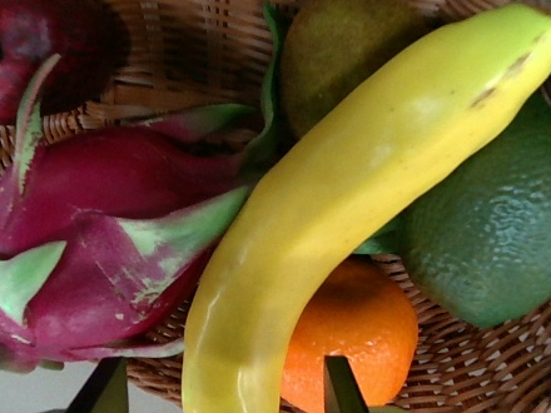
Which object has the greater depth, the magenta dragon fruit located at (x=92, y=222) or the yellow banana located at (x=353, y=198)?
The magenta dragon fruit
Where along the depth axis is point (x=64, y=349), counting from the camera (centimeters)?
20.5 centimeters
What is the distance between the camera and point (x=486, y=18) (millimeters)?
136 millimeters
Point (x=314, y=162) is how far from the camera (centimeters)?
15.5 centimeters
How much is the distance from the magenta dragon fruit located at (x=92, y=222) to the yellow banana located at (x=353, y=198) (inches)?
3.9 inches
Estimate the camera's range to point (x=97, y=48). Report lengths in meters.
0.211 meters
